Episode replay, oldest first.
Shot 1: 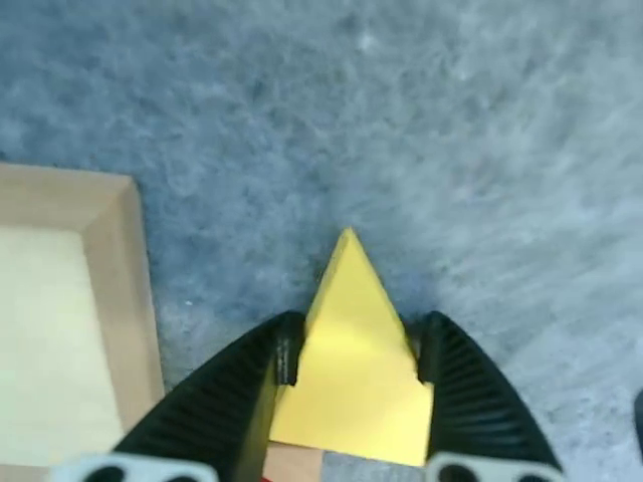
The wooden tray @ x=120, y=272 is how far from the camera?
Along the camera's viewing axis, the wooden tray @ x=120, y=272 is 100 mm out.
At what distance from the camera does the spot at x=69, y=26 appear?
The spot at x=69, y=26 lies at roughly 82 mm from the camera.
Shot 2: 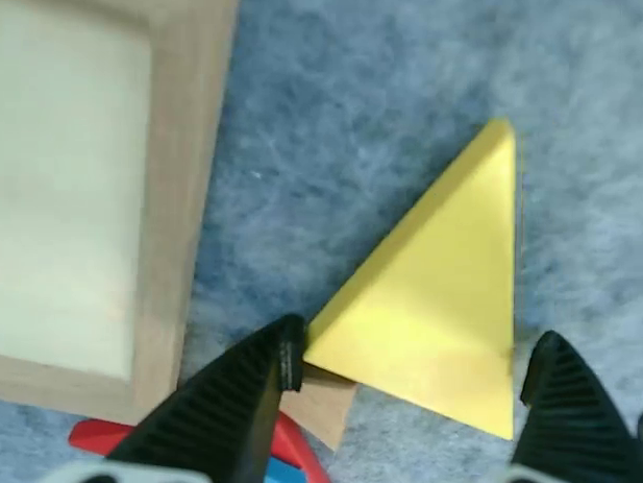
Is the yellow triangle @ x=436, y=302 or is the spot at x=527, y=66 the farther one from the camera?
Between the yellow triangle @ x=436, y=302 and the spot at x=527, y=66, the object deeper in the scene is the yellow triangle @ x=436, y=302.
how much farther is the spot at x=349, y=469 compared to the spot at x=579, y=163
The depth offset of the spot at x=349, y=469 relative to the spot at x=579, y=163 is 74 mm.
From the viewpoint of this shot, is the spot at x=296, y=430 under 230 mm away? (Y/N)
Y
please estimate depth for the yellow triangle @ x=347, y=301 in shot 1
The picture puts the yellow triangle @ x=347, y=301 in shot 1 at a depth of 104 mm.
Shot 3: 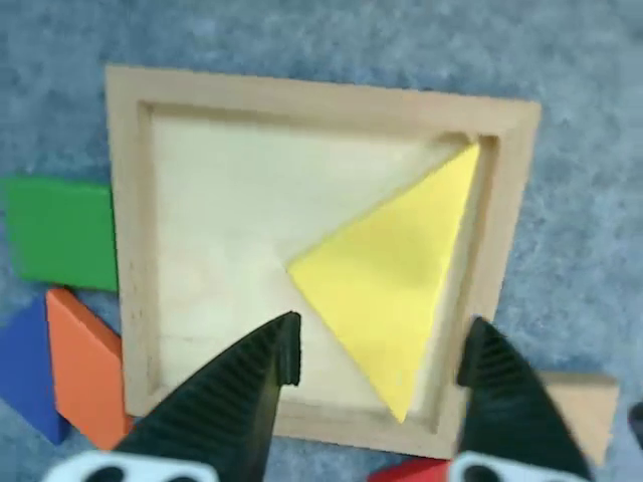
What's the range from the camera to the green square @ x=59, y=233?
The camera is separated from the green square @ x=59, y=233 by 143 mm.
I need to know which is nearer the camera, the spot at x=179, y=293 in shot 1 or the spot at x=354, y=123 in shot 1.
Comparing how far the spot at x=179, y=293 in shot 1 and the spot at x=354, y=123 in shot 1 are from the camera, the nearer is the spot at x=354, y=123 in shot 1.
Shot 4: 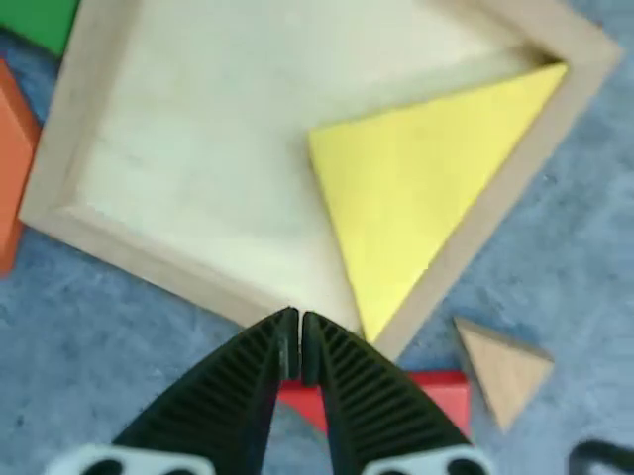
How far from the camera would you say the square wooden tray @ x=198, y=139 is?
The camera sees the square wooden tray @ x=198, y=139 at a depth of 126 mm.
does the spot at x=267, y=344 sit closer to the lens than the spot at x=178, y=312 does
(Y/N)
Y
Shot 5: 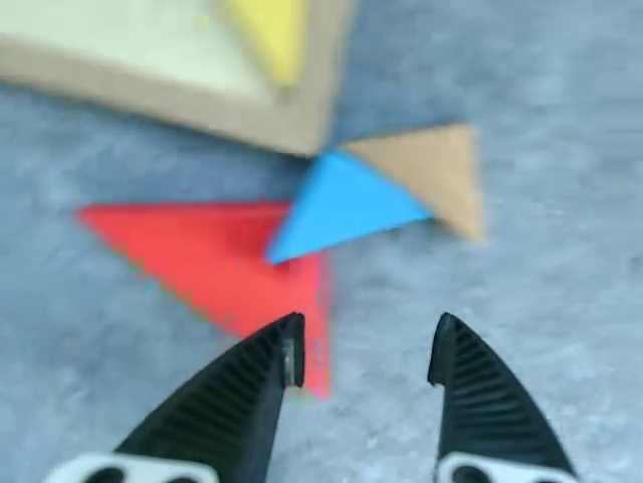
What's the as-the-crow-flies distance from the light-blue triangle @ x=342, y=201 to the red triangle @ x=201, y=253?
Straight-line distance, the light-blue triangle @ x=342, y=201 to the red triangle @ x=201, y=253: 44 mm.
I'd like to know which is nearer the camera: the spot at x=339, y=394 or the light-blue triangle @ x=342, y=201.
Of the light-blue triangle @ x=342, y=201 and the spot at x=339, y=394, the one nearer the lens is the light-blue triangle @ x=342, y=201.
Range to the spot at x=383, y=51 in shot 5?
The camera sees the spot at x=383, y=51 in shot 5 at a depth of 113 mm.
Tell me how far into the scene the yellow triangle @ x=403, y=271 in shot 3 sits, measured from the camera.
The range from the camera to the yellow triangle @ x=403, y=271 in shot 3 is 140 mm.
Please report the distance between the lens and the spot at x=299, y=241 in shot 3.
From where the picture was taken, the spot at x=299, y=241 in shot 3 is about 146 mm away.
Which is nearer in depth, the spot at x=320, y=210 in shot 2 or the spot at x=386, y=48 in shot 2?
Depth-wise, of the spot at x=320, y=210 in shot 2 and the spot at x=386, y=48 in shot 2, the nearer is the spot at x=386, y=48 in shot 2.
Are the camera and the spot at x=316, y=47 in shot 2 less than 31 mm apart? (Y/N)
N
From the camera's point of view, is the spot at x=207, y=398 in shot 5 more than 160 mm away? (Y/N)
N
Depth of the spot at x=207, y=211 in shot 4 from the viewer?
The spot at x=207, y=211 in shot 4 has a depth from the camera of 134 mm.
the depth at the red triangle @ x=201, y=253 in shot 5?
As far as I can tell, the red triangle @ x=201, y=253 in shot 5 is 129 mm from the camera.
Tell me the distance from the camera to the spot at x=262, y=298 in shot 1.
The depth of the spot at x=262, y=298 in shot 1 is 115 mm.
